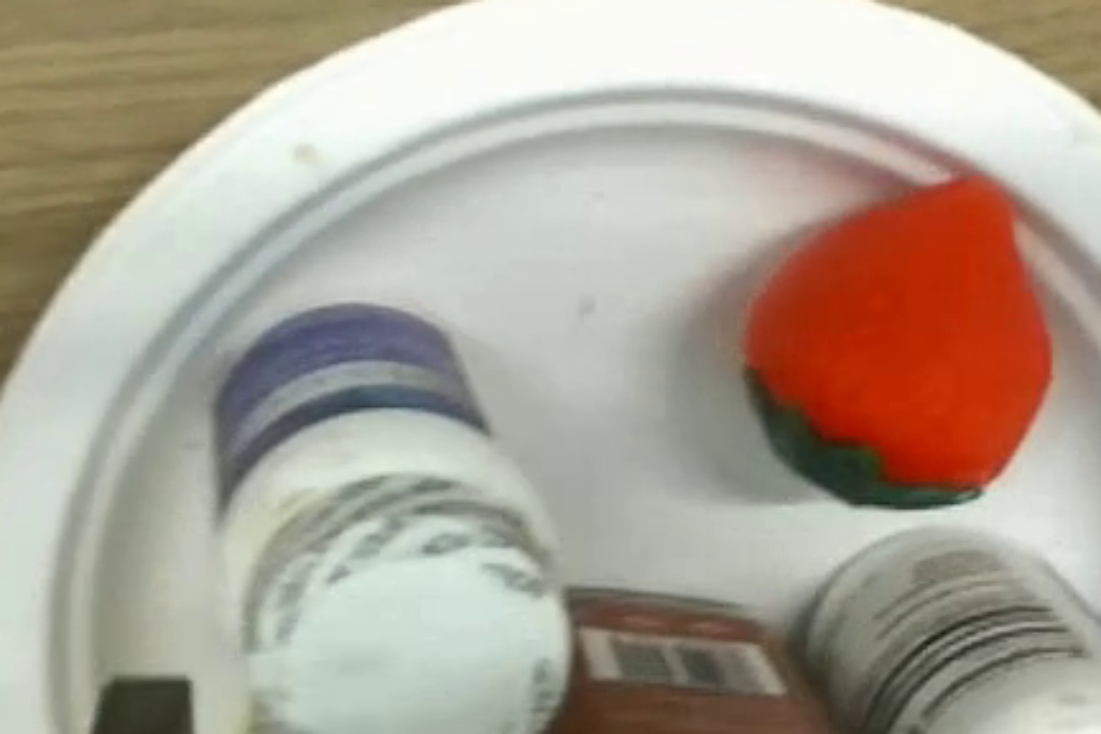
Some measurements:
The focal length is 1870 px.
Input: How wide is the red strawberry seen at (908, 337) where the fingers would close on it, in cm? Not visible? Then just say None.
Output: Approx. 4.1 centimeters
